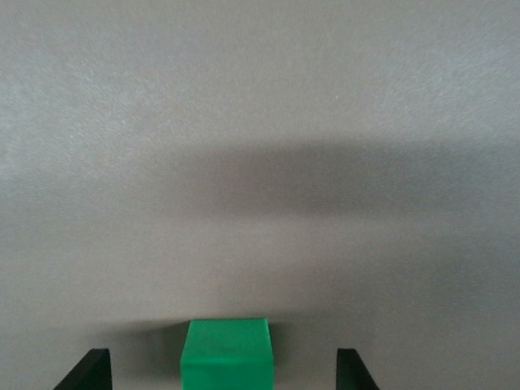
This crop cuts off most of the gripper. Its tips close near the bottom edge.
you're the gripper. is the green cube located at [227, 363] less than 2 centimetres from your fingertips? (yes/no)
No.
